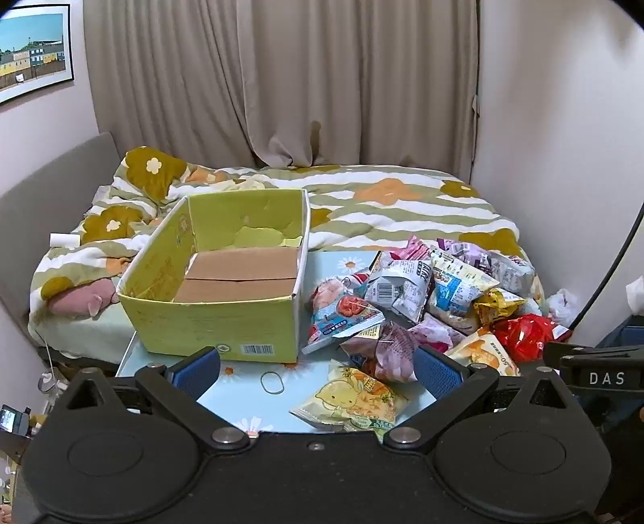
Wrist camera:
Estimate how far from the lens the point at (x=236, y=106) is. Roughly is fine.
=> 1.27 meters
From this vantage point, how far off is the point at (x=229, y=84)? Roughly is fine.
=> 1.19 meters
Is the point at (x=89, y=299) or the point at (x=513, y=115) the nearer one?
=> the point at (x=89, y=299)
Identify the one closer to the camera: the point at (x=456, y=285) or the point at (x=417, y=131).
=> the point at (x=456, y=285)
Range to the point at (x=87, y=202)? Roughly is fine.
=> 1.09 meters
Estimate the distance that separates the point at (x=513, y=115) and the point at (x=456, y=285). Roughly is fine.
=> 1.16 meters
Q: distance between the point at (x=417, y=131) and the point at (x=236, y=106)? Roughly is fine.
=> 0.93 meters
